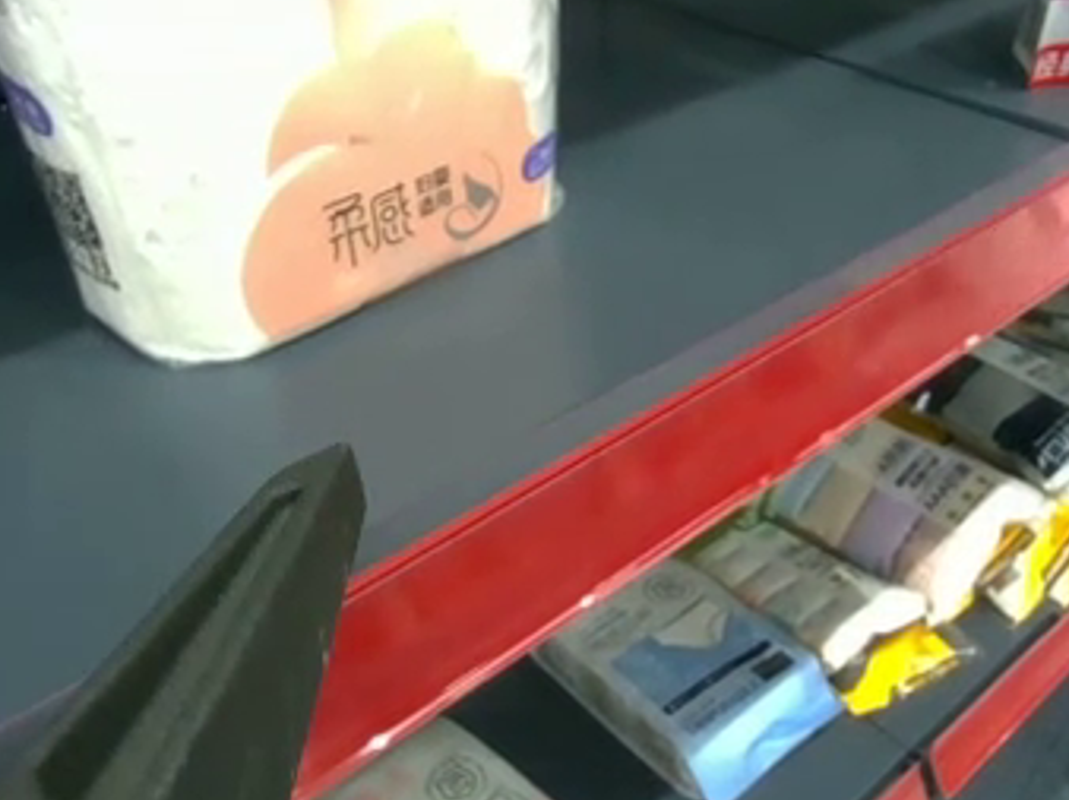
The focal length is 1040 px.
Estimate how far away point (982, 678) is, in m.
0.758
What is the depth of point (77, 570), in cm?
25.5
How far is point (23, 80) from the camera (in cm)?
25.5
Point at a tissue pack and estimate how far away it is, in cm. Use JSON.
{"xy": [286, 105], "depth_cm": 27.3}
